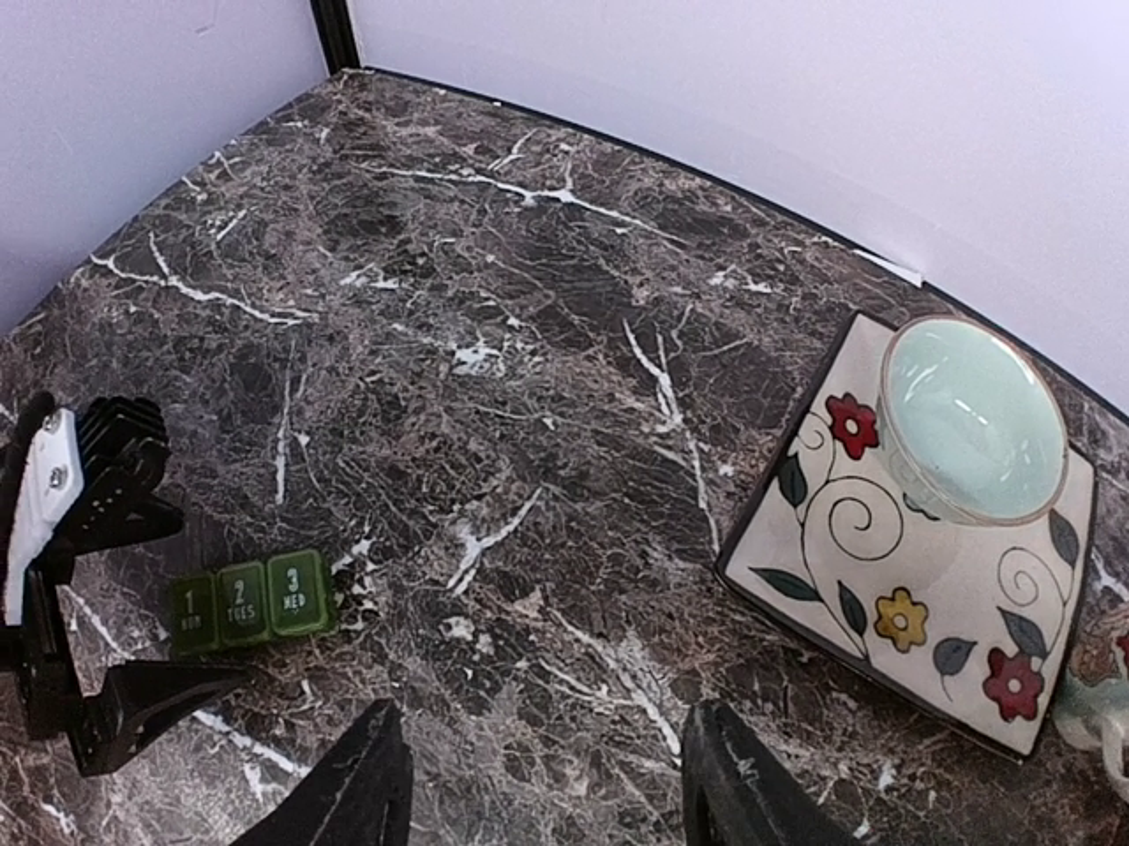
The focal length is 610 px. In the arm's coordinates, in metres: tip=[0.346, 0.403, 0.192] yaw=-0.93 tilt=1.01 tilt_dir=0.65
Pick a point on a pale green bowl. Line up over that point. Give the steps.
Pale green bowl: at (971, 418)
Where the gripper would land: (558, 753)
Error right in the picture ~ 0.231 m
Error up in the picture ~ 0.144 m
Picture right, in the arm's axes = (cos(yaw), sin(yaw)) = (cos(-0.93), sin(-0.93)) = (0.598, -0.802)
Picture up, in the arm's axes = (-sin(yaw), cos(yaw)) = (0.802, 0.598)
Move = error right * picture right + error up * picture up = 0.231 * (0.598, -0.802) + 0.144 * (0.802, 0.598) = (0.254, -0.099) m
Goal = tip + move = (0.346, 0.403) + (0.254, -0.099) = (0.600, 0.304) m
Length of the move = sqrt(0.254**2 + (-0.099)**2) = 0.273 m
Lined up already (within 0.02 m)? 0.273 >= 0.02, so no
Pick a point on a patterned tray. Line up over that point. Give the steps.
Patterned tray: at (955, 615)
Where the gripper would land: (558, 753)
Error right in the picture ~ 0.208 m
Error up in the picture ~ 0.045 m
Picture right, in the arm's axes = (cos(yaw), sin(yaw)) = (cos(-0.93), sin(-0.93)) = (0.598, -0.802)
Picture up, in the arm's axes = (-sin(yaw), cos(yaw)) = (0.802, 0.598)
Move = error right * picture right + error up * picture up = 0.208 * (0.598, -0.802) + 0.045 * (0.802, 0.598) = (0.160, -0.140) m
Goal = tip + move = (0.346, 0.403) + (0.160, -0.140) = (0.506, 0.263) m
Length of the move = sqrt(0.160**2 + (-0.140)**2) = 0.213 m
Lined up already (within 0.02 m)? 0.213 >= 0.02, so no
